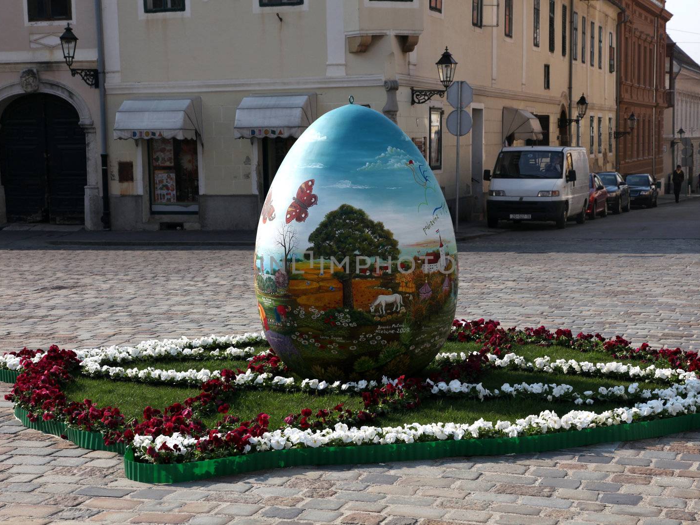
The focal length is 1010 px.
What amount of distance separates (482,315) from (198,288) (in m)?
4.60

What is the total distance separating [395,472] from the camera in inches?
221

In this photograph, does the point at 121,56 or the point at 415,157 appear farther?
the point at 121,56

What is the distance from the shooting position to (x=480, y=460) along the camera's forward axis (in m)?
5.81

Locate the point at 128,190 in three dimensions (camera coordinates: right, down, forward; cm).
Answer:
(-553, -180, 2526)

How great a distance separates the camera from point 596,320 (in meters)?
10.8

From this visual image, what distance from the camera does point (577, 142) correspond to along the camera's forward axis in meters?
43.5

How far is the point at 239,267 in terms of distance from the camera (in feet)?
55.4

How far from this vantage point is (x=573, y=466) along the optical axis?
18.6ft

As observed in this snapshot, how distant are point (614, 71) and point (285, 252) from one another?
50.0m

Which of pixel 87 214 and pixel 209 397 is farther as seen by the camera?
pixel 87 214

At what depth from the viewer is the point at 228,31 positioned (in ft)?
79.9

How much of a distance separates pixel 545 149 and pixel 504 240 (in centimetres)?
521

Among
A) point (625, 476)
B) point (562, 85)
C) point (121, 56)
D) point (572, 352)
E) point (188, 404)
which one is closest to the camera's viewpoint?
point (625, 476)

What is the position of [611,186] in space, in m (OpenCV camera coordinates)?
(9.67, -2.80, 37.35)

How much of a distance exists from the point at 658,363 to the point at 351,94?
1652 centimetres

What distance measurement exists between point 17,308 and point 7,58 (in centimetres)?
1477

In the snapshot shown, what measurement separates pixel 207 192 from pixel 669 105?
54775 millimetres

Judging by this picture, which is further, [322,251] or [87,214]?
[87,214]

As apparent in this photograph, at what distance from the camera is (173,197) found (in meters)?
25.4

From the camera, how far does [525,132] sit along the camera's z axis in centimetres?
3304

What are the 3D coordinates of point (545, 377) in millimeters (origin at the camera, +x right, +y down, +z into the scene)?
(1490, 876, 7685)

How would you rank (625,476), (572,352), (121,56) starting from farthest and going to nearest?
1. (121,56)
2. (572,352)
3. (625,476)
